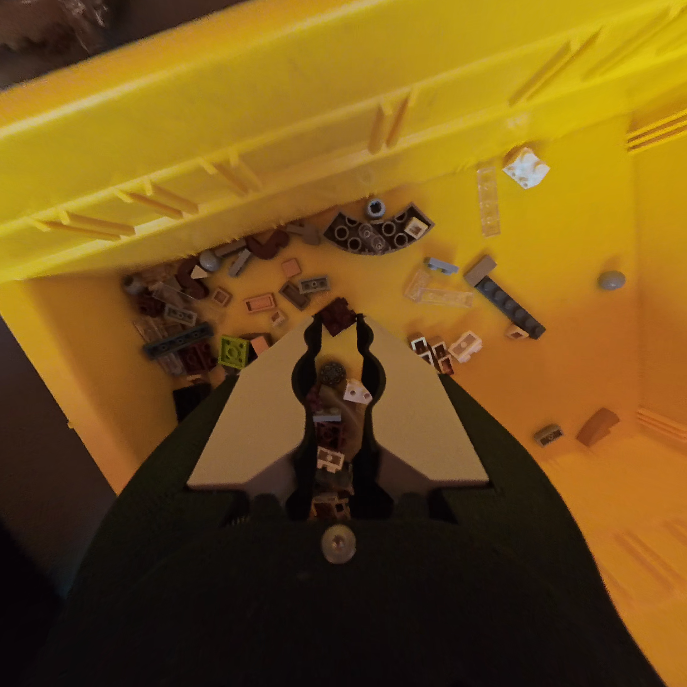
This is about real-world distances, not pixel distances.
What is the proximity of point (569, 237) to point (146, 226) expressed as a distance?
7.61 inches

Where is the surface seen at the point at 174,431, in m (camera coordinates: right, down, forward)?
(-0.044, 0.023, 0.076)

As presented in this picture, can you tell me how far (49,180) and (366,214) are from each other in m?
0.115

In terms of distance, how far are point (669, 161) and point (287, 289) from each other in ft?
0.610

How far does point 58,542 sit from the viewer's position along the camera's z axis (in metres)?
0.192

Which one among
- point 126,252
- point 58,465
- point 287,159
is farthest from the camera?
point 58,465

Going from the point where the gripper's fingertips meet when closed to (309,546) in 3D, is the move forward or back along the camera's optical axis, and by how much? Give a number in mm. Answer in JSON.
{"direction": "back", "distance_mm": 103}

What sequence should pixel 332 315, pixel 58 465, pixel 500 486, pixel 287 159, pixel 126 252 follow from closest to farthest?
1. pixel 500 486
2. pixel 287 159
3. pixel 126 252
4. pixel 332 315
5. pixel 58 465

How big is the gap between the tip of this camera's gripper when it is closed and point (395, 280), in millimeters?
36

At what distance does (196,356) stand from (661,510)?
0.251 meters

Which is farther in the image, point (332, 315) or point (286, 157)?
point (332, 315)

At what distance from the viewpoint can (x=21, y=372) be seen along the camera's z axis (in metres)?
0.162

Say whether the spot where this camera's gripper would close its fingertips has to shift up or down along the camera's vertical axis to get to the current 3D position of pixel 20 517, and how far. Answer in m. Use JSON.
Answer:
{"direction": "down", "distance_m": 0.126}

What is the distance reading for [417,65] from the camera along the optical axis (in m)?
0.062

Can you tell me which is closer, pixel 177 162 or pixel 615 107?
pixel 177 162

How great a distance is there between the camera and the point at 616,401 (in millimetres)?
177

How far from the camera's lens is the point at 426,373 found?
9.5 centimetres

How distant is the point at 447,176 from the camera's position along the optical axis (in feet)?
0.465

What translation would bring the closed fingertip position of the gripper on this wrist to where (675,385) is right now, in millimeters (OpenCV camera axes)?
(182, 36, 4)

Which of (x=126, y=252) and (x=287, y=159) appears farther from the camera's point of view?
(x=126, y=252)

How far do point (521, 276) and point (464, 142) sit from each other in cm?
8.0

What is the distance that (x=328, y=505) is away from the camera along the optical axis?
18.2 cm

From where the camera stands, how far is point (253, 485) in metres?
0.064

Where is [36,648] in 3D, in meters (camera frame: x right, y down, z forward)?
(-0.205, 0.203, 0.192)

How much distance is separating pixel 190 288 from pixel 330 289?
7.0 centimetres

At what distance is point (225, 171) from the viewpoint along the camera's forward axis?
0.078 metres

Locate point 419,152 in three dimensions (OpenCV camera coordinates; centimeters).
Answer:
(2.7, -6.9, 10.4)
